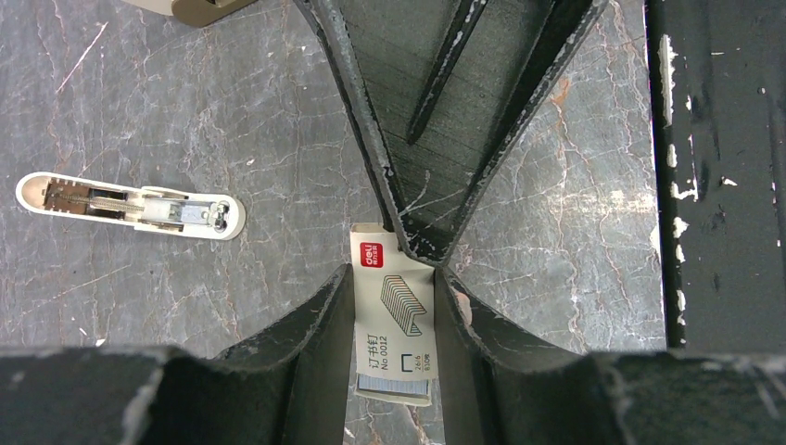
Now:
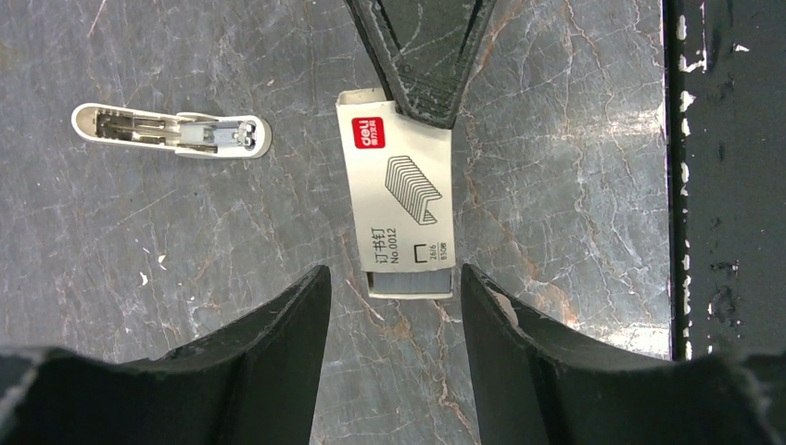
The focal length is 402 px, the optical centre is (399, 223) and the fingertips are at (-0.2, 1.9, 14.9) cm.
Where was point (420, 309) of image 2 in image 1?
[396, 427]
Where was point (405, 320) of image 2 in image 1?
[378, 439]
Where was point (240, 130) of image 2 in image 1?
[211, 210]
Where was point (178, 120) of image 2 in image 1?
[143, 193]
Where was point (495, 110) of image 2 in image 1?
[487, 217]
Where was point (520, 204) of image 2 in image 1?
[511, 318]
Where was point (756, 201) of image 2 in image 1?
[756, 338]
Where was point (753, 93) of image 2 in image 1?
[743, 226]
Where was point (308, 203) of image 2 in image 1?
[278, 295]
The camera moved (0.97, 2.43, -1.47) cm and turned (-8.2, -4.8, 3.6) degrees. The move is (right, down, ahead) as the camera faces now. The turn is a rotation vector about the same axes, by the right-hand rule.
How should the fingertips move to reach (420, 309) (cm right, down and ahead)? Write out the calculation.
In image 1: (396, 427)
Lens distortion: small
Without the rotation = (396, 427) rotated by (8.2, 4.8, -3.6) degrees = (439, 359)
Parallax in y = 359 - 309 = 50 px
Pixels from centre = 359 - 223 = 136 px
Depth = (focal length × move down - pixels from centre × move ahead) / parallax = (402 × 2.43 - 136 × (-1.47)) / 50 = (976.86 - (-199.92)) / 50 = 1176.78 / 50 = 23.5 cm
Right of the camera = (x - centre x) × depth / focal length = (420 - 399) × 23.5 / 402 = 1.2 cm
Down from the camera = (y - centre y) × depth / focal length = (309 - 223) × 23.5 / 402 = 5.0 cm
Offset = (right, down, depth) - fingertips = (1.2, 5.0, 23.5) - (-0.2, 1.9, 14.9) = (1.4, 3.1, 8.6) cm
Is that point where the fingertips would close? no
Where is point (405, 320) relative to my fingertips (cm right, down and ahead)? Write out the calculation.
In image 1: (378, 439)
Lens distortion: small
Without the rotation = (378, 439) rotated by (8.2, 4.8, -3.6) degrees = (423, 370)
Parallax in y = 370 - 320 = 50 px
Pixels from centre = 370 - 223 = 147 px
Depth = (focal length × move down - pixels from centre × move ahead) / parallax = (402 × 2.43 - 147 × (-1.47)) / 50 = (976.86 - (-216.09)) / 50 = 1192.95 / 50 = 23.9 cm
Right of the camera = (x - centre x) × depth / focal length = (405 - 399) × 23.9 / 402 = 0.4 cm
Down from the camera = (y - centre y) × depth / focal length = (320 - 223) × 23.9 / 402 = 5.8 cm
Offset = (right, down, depth) - fingertips = (0.4, 5.8, 23.9) - (-0.2, 1.9, 14.9) = (0.6, 3.9, 9.0) cm
Is that point where the fingertips would close? no
